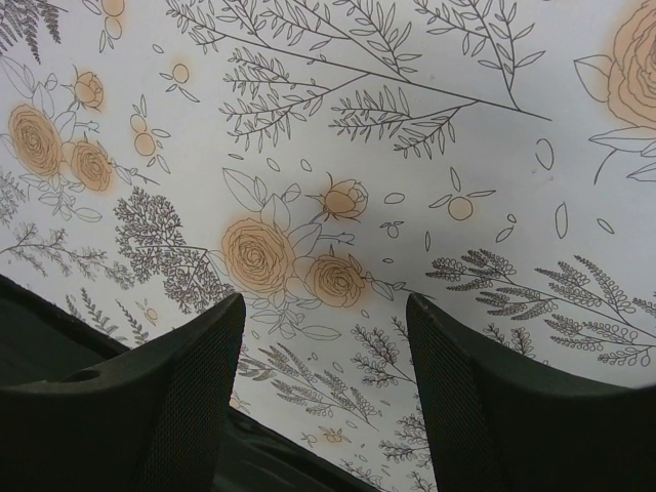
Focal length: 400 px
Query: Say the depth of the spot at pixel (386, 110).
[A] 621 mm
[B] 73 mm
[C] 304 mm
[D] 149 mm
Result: [D] 149 mm
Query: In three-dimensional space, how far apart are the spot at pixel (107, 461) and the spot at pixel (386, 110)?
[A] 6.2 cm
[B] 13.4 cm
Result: [B] 13.4 cm
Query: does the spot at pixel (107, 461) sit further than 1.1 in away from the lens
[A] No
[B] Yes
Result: [B] Yes
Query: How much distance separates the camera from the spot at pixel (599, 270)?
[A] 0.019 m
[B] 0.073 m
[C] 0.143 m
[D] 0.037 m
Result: [C] 0.143 m
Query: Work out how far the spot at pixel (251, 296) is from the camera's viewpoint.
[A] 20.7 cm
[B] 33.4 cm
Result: [A] 20.7 cm
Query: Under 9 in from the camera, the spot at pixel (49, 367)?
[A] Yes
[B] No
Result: [B] No
